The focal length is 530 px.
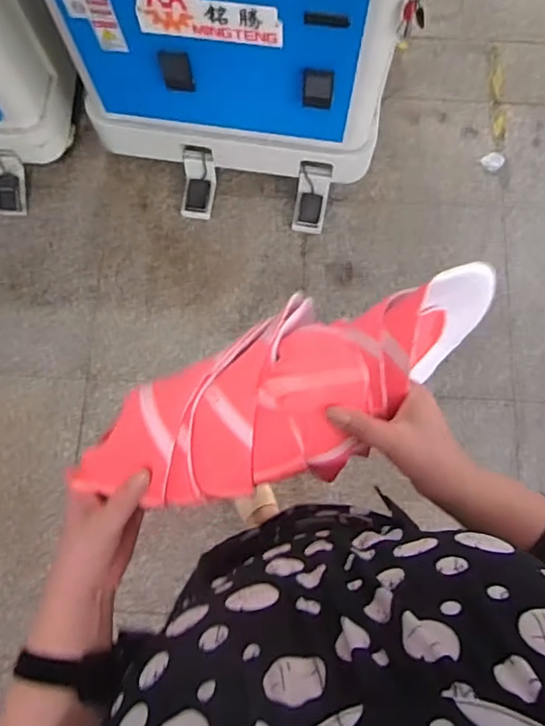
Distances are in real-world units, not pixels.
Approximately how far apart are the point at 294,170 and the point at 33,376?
97.6 centimetres

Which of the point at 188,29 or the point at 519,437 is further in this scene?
the point at 519,437

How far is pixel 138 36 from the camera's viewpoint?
115.0 centimetres

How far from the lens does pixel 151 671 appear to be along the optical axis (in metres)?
0.296

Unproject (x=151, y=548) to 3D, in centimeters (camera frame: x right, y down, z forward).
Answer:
(-32.6, 50.0, 142.6)

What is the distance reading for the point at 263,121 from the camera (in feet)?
4.417

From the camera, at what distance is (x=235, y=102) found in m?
1.307

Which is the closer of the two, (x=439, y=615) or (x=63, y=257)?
(x=439, y=615)

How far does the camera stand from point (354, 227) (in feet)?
5.433

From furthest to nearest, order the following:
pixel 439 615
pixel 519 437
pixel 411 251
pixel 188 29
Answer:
pixel 411 251 > pixel 519 437 > pixel 188 29 > pixel 439 615

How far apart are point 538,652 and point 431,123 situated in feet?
6.066

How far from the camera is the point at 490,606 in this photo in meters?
0.270

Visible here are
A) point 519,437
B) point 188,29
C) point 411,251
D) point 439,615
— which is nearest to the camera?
point 439,615

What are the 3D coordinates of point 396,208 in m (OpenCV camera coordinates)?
(0.394, -0.492, 1.683)

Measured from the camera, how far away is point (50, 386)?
1.524m

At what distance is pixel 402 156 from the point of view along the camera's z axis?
174.1 cm

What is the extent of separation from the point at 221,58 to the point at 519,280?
1.084 meters

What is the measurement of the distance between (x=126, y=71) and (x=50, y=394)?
0.876 metres

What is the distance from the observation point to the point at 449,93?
1.833 meters

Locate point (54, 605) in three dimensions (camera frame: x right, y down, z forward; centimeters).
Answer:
(-17.5, 19.4, 42.4)

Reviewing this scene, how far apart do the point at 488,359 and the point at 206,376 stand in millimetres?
1285

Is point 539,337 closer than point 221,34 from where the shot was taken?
No

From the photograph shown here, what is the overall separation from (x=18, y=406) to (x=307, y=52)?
118.7 cm
